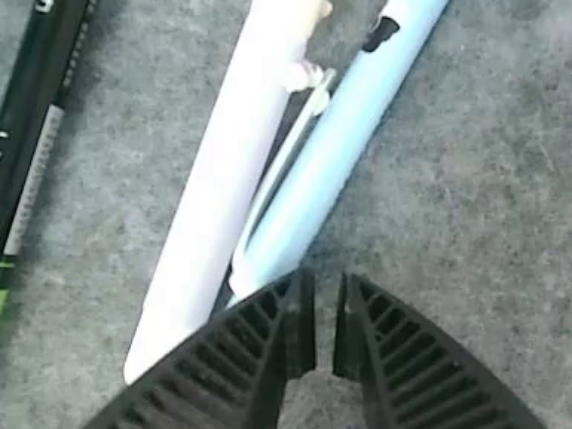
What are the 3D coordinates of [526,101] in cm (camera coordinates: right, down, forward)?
(5.1, -2.4, 13.7)

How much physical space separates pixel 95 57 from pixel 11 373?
62 millimetres

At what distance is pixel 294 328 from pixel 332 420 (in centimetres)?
3.4

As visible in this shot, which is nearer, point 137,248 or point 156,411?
point 156,411

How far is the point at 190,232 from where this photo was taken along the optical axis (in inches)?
4.83

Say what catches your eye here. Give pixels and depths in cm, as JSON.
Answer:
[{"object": "blue pen", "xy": [387, 40], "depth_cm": 12.7}, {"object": "white pen", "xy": [260, 83], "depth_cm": 11.9}, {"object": "green marker", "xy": [30, 128], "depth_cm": 12.4}]

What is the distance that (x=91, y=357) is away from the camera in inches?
5.27

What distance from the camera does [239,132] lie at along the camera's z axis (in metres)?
0.120

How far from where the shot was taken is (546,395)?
137mm

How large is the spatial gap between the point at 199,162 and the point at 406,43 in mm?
46

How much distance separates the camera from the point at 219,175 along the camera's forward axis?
12.1cm

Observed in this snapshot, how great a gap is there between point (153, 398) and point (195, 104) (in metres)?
0.062

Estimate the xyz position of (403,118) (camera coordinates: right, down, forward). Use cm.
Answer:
(2.4, -2.0, 13.6)

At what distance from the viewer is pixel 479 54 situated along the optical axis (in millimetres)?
137

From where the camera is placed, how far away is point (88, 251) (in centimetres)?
13.4

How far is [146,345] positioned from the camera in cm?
12.7

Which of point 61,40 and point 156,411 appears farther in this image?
point 61,40
